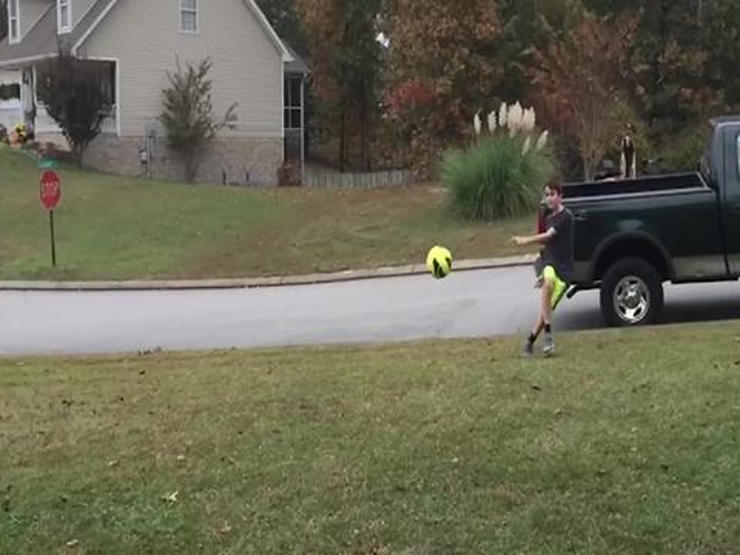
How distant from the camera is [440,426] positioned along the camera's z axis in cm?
675

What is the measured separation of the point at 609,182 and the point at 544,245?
2.75 m

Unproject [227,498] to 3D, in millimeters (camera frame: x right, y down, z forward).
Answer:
(-707, 1097, 5820)

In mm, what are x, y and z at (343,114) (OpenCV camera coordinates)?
(-1218, -7347, 52953)

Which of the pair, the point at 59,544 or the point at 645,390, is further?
the point at 645,390

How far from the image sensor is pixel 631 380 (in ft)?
25.2

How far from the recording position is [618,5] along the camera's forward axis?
39.4 m

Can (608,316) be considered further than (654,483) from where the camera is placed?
Yes

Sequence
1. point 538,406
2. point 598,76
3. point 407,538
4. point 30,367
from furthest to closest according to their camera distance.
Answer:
point 598,76
point 30,367
point 538,406
point 407,538

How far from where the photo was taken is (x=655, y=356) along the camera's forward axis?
861 cm

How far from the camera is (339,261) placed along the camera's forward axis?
804 inches

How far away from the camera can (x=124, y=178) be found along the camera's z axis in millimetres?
35925

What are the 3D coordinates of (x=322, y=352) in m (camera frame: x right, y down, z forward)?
(-0.44, 0.70, 10.93)

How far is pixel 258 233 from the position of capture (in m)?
24.3

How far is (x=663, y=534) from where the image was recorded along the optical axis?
5104 mm

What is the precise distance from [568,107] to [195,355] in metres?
21.8

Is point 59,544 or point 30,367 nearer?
point 59,544

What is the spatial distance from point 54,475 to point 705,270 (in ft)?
24.0

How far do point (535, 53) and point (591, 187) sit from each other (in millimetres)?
25641

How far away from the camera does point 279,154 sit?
147 ft

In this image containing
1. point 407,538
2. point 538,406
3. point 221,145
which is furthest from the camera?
point 221,145

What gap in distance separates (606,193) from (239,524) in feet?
23.8

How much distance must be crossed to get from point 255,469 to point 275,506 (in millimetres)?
550
